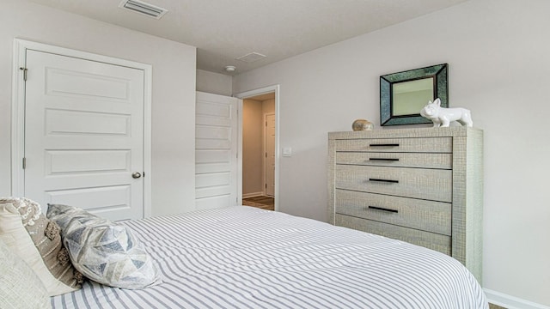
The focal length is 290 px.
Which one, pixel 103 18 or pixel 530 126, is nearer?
pixel 530 126

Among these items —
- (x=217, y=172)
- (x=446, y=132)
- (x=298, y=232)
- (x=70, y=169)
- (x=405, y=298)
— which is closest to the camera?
(x=405, y=298)

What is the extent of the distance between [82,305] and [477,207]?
243 cm

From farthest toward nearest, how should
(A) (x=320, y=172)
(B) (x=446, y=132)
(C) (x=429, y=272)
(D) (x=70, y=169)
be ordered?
1. (A) (x=320, y=172)
2. (D) (x=70, y=169)
3. (B) (x=446, y=132)
4. (C) (x=429, y=272)

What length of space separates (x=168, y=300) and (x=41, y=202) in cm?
236

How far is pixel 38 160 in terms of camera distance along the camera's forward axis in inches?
97.6

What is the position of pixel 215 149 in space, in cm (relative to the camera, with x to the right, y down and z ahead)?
(-88, -7, 429)

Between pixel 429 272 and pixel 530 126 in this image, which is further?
pixel 530 126

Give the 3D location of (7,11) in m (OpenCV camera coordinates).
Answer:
(-2.15, -1.15, 2.34)

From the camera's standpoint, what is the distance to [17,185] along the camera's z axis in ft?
7.80

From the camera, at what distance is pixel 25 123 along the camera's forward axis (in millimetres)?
2412

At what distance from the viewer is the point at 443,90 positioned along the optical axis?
96.6 inches

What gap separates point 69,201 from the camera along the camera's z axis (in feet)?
8.68

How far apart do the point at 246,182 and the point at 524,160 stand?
5.36 meters

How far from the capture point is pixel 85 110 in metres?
2.71

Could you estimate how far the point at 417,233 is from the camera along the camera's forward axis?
214 centimetres

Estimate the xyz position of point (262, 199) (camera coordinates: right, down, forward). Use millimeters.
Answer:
(-280, 1015, 6559)

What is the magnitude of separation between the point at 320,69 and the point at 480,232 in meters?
2.25

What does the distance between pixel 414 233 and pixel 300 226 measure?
96cm

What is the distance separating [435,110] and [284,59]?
221 centimetres

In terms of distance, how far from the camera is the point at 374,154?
2.41 meters

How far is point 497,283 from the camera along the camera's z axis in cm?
222

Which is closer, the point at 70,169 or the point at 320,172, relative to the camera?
the point at 70,169
